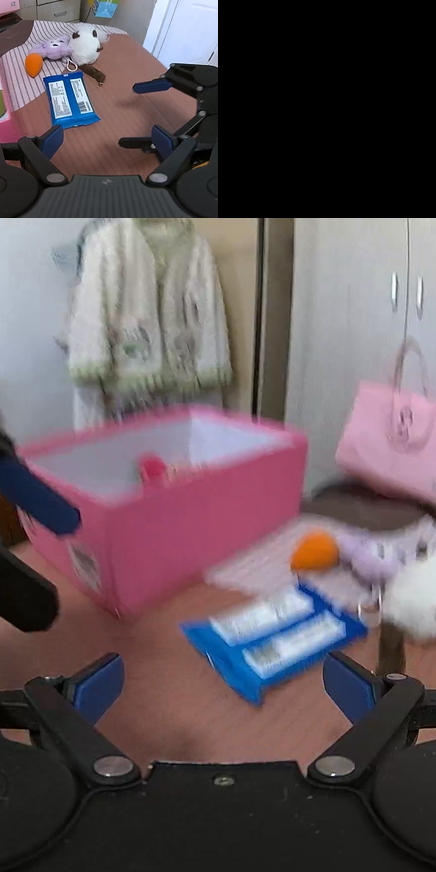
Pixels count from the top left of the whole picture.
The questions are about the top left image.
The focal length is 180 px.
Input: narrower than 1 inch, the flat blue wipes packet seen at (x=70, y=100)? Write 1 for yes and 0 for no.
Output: 0
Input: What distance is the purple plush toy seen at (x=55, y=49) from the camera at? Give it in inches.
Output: Approximately 14.9 inches
